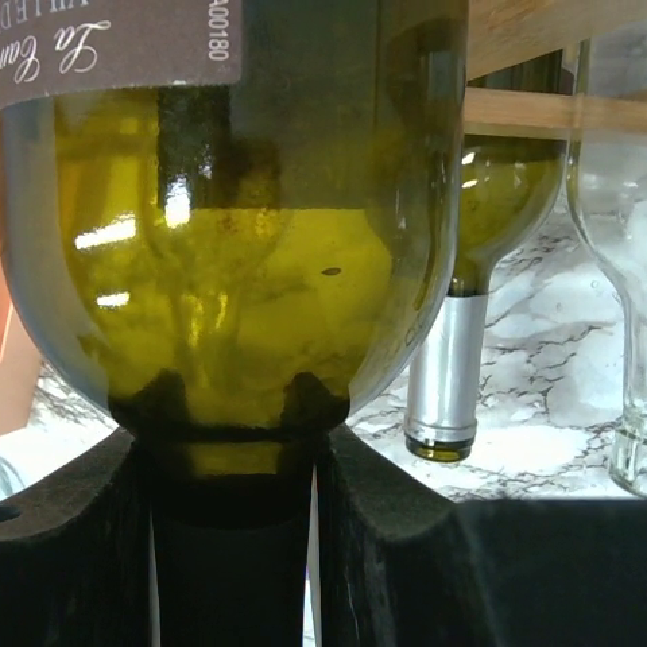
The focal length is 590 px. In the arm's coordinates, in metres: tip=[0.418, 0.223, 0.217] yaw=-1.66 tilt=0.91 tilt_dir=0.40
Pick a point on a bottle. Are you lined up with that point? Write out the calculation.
Bottle: at (225, 134)
Going straight down, the gripper lands at: (441, 328)
Error right in the picture ~ 0.038 m (as if seen from straight overhead; perspective puts the point's pixel left of the landing spot)
Error up in the picture ~ 0.051 m
Picture right, in the arm's axes = (cos(yaw), sin(yaw)) = (cos(-1.66), sin(-1.66)) = (-0.089, -0.996)
Picture up, in the arm's axes = (-sin(yaw), cos(yaw)) = (0.996, -0.089)
Move = error right * picture right + error up * picture up = 0.038 * (-0.089, -0.996) + 0.051 * (0.996, -0.089) = (0.047, -0.042) m
Target = tip + move = (0.418, 0.223) + (0.047, -0.042) = (0.465, 0.181) m
Length of the move = sqrt(0.047**2 + (-0.042)**2) = 0.063 m
Lined up (within 0.02 m)? 0.063 >= 0.02, so no
